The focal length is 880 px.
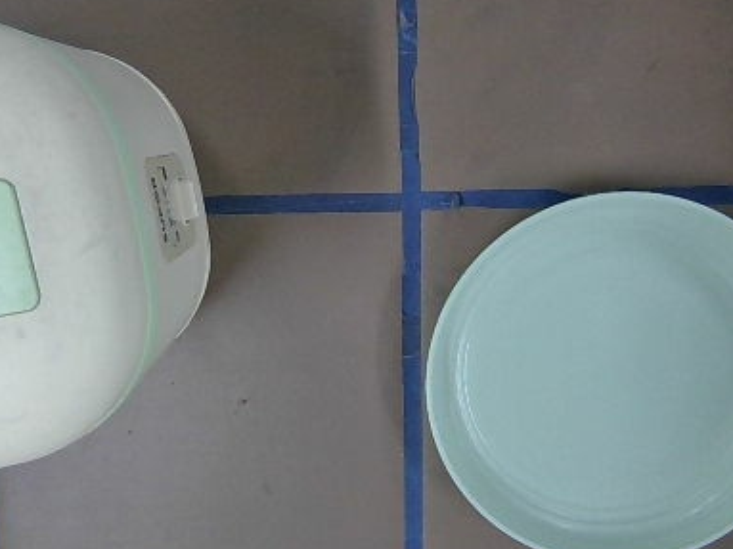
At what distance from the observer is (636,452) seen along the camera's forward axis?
1.585 ft

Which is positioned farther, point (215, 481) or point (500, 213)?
point (215, 481)

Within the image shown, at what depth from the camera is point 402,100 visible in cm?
46.1

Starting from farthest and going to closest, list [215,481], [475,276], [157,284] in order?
[215,481]
[475,276]
[157,284]

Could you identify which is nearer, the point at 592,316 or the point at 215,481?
the point at 592,316

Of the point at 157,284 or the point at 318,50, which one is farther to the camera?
the point at 318,50

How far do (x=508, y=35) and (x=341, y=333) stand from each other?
7.13 inches

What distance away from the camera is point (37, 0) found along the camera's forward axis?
0.460 meters

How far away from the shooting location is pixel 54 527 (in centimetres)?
51.3

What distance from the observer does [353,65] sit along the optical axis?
459 mm

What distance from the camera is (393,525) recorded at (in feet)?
1.657

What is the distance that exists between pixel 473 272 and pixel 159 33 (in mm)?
206

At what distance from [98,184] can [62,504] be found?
278 millimetres

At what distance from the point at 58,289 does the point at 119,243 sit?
2.6 centimetres

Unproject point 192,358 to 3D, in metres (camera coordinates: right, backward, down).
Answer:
(-0.097, -0.492, 0.047)

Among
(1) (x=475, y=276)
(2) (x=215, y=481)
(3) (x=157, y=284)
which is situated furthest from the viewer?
(2) (x=215, y=481)

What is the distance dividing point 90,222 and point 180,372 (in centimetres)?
20.9

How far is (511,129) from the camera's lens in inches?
18.17

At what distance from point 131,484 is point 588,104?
329 mm

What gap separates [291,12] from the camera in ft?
1.493

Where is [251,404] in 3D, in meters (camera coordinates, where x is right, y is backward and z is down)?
(-0.064, -0.495, 0.073)

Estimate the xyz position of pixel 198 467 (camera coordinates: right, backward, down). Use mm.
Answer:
(-95, -503, 109)

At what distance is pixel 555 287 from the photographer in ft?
1.527
